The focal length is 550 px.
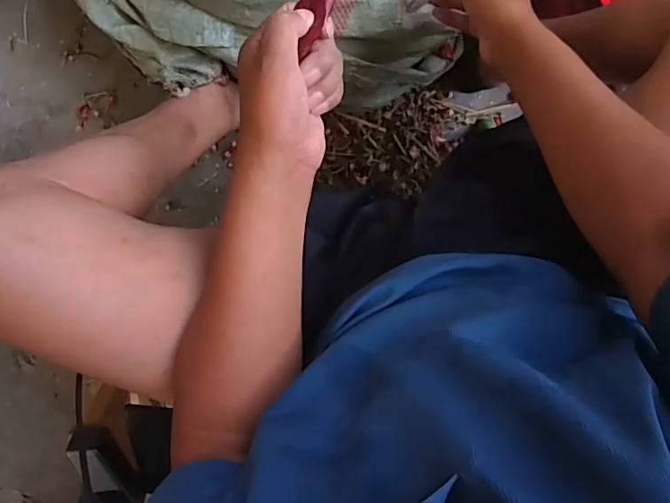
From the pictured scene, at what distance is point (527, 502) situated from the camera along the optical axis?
0.207m

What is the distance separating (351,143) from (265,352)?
45.4 cm

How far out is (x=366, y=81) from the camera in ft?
2.027

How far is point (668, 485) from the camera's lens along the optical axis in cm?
18.2

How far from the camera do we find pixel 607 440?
214 millimetres

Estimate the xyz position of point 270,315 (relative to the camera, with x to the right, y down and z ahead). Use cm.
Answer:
(-4.6, 4.6, 38.9)

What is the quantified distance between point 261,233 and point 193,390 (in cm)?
12.7

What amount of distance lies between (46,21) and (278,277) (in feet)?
1.982

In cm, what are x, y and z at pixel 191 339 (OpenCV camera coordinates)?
(-10.5, 6.6, 39.0)

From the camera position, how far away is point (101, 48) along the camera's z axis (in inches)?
27.67

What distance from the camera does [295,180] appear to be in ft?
1.233

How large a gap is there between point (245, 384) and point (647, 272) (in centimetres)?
28.6

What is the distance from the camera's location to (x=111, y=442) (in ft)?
2.076

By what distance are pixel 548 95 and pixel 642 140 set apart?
82 mm

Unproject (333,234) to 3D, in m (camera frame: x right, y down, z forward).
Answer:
(-0.001, -0.015, 0.495)

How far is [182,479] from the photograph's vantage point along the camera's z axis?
1.180 ft

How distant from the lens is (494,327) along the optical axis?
0.326 m

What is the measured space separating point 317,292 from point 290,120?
0.149 m
